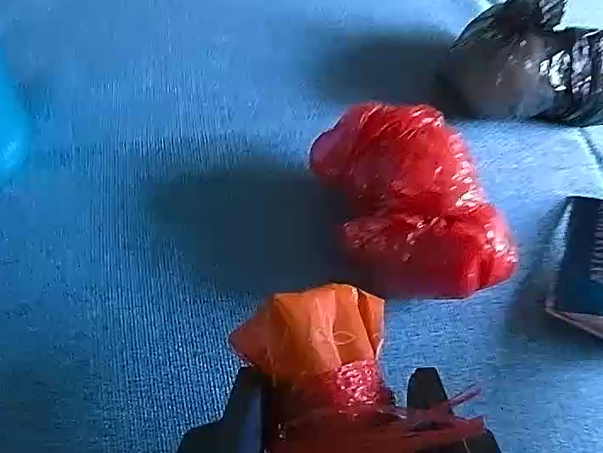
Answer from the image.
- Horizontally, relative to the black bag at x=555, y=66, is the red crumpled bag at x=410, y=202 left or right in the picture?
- left
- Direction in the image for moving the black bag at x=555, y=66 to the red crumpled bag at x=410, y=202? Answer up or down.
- down
